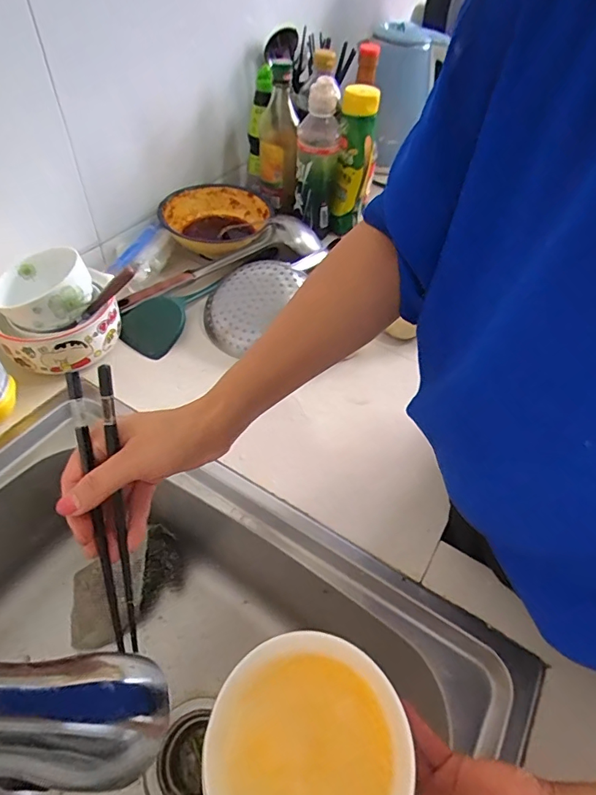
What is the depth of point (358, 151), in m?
0.728
